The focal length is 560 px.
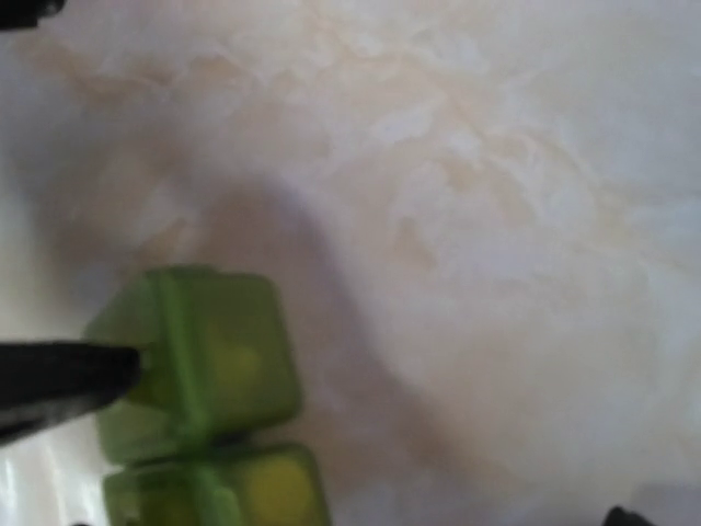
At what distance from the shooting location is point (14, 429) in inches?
3.09

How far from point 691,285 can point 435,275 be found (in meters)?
0.053

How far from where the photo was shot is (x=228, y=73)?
0.432 feet

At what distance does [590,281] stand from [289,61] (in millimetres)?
84

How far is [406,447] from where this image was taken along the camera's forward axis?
105 mm

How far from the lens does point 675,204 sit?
0.351ft

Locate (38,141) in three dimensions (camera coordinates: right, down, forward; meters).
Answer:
(-0.083, -0.033, 0.138)

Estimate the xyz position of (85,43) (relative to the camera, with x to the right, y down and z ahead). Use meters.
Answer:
(-0.073, -0.062, 0.143)

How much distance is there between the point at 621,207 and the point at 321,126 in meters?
0.067

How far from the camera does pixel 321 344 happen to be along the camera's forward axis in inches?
4.44

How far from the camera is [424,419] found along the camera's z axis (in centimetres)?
10.6

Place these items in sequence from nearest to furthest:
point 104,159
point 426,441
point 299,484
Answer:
point 299,484, point 426,441, point 104,159

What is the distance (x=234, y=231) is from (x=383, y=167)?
0.035 metres

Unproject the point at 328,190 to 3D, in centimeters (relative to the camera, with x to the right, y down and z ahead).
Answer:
(-0.4, -1.6, 12.0)

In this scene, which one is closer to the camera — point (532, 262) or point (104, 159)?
point (532, 262)

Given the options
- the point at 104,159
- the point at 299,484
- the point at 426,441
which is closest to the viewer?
the point at 299,484

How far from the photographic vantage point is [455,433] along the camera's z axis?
0.104 meters

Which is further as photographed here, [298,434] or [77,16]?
[77,16]

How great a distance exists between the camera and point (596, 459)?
0.324 feet

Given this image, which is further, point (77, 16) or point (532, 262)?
point (77, 16)

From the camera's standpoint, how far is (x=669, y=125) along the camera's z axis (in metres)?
0.111

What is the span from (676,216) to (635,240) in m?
0.011

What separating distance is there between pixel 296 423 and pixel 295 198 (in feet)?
0.156
